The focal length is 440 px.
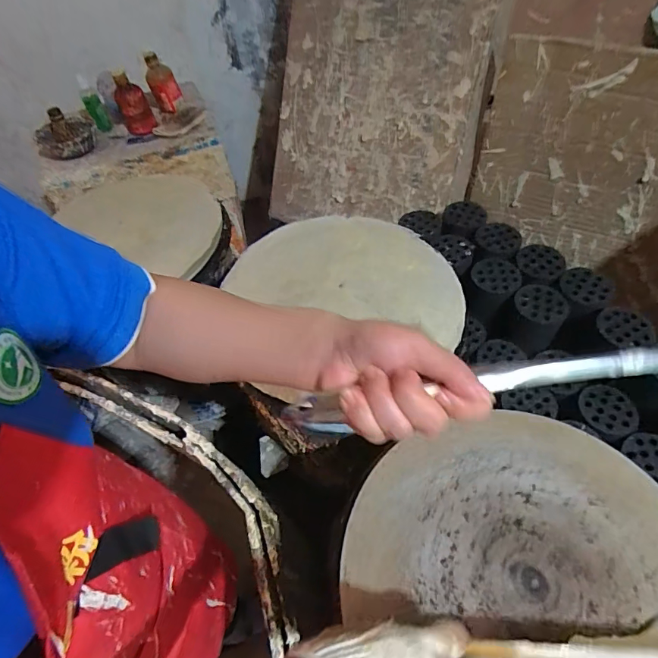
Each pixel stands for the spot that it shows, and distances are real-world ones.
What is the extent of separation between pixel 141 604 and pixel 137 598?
0.043 ft

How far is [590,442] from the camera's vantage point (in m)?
0.526

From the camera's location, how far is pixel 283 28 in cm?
149.7

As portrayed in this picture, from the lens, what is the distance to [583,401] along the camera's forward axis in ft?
2.704

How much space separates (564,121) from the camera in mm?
1092

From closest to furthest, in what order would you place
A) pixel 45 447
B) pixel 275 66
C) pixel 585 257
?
pixel 45 447, pixel 585 257, pixel 275 66

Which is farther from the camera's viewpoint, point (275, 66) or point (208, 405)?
point (275, 66)

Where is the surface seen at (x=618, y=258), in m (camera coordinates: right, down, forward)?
(0.833, -0.202, 1.255)

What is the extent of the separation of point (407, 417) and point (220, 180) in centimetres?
105.6

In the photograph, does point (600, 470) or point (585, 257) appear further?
point (585, 257)

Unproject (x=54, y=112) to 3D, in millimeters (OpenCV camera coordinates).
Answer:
(-653, -516, 1038)

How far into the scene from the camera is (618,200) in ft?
3.777

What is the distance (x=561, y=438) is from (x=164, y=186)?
2.849ft

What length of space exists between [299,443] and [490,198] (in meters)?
0.978

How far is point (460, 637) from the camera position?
1.211ft

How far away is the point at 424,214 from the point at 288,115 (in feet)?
2.085

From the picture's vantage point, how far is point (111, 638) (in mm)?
380

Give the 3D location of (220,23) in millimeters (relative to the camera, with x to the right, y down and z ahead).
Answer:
(-356, -1000, 1426)

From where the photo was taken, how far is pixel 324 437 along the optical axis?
2.275ft

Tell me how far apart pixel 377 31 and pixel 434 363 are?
121.4 cm

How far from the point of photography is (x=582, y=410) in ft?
2.694

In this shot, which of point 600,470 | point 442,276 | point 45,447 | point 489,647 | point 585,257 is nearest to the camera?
point 45,447

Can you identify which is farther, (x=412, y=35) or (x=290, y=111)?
(x=290, y=111)
